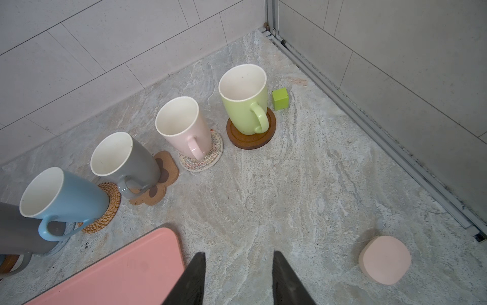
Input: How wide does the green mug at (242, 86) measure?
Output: 7.6 cm
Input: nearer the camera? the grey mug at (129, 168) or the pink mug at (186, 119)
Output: the grey mug
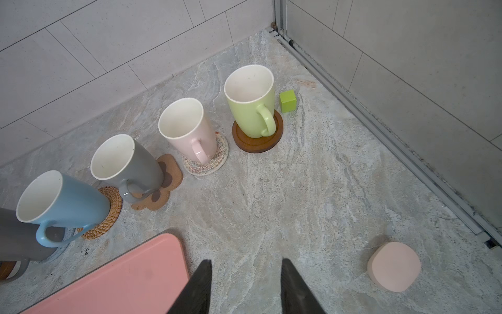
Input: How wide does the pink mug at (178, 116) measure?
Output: 7.1 cm
